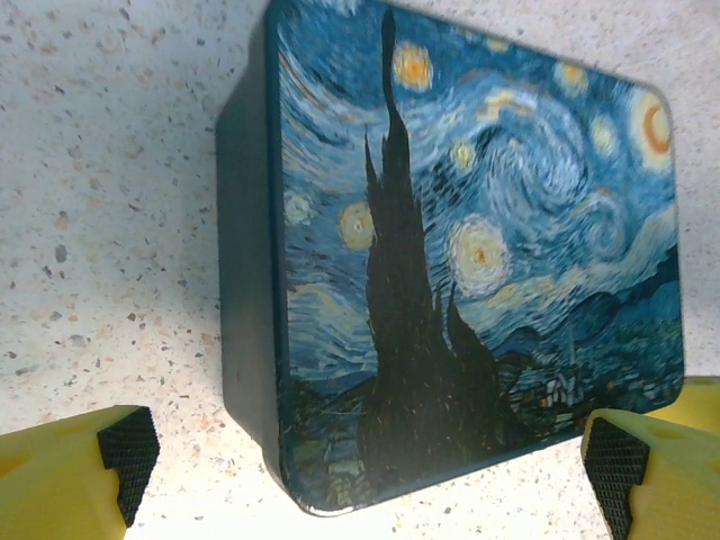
Of the two, the table at (102, 169) and the painted tin at (473, 259), which is closest to the camera?
A: the table B: the painted tin
B: the painted tin

Of the two, pixel (460, 259) and pixel (293, 435), which is closest to the camera?
A: pixel (460, 259) B: pixel (293, 435)
B: pixel (293, 435)

Of the two, pixel (387, 204) and pixel (703, 295), which is closest to the camera?
A: pixel (387, 204) B: pixel (703, 295)
A: pixel (387, 204)

Of the two, pixel (576, 41) and pixel (300, 380), which is closest to the camera?
A: pixel (576, 41) B: pixel (300, 380)
B: pixel (300, 380)

Tell me how far into the scene pixel (68, 66) sits, measured from the camera.
A: 7 cm B: 14 cm
B: 14 cm

